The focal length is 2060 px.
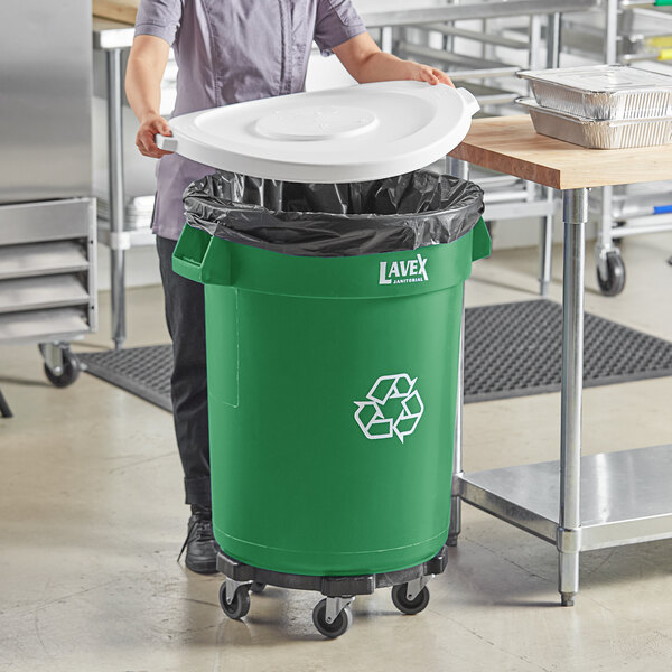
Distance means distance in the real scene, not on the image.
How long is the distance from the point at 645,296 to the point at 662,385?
1.40 meters

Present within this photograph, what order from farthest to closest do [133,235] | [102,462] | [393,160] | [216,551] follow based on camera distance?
[133,235] > [102,462] > [216,551] > [393,160]

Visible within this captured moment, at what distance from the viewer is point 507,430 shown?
5.69 m

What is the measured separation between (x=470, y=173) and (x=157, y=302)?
124 cm

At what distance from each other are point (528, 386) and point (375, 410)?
2530 millimetres

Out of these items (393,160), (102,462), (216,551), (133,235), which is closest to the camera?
(393,160)

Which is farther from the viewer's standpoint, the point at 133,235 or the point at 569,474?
the point at 133,235

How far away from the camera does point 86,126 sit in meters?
5.69

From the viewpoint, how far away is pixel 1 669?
12.4ft

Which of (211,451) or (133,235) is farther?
(133,235)

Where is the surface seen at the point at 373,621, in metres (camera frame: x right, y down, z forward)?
(0.07, 0.56, 4.07)

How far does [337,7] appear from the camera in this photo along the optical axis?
4.37m

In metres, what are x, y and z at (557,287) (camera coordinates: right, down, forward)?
(0.83, -0.18, 7.78)

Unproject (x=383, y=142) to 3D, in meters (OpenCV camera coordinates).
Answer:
(0.08, -0.34, 3.67)

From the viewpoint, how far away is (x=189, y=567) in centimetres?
444

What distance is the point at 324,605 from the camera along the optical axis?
3.94 metres

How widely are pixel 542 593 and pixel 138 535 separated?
0.98m

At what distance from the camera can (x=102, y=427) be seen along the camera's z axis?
5.71 metres

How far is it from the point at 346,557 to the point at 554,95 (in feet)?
3.29

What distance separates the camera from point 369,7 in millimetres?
7260

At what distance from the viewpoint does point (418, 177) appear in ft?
14.0

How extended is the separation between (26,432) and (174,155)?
1616 mm

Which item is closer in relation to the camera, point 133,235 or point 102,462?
point 102,462
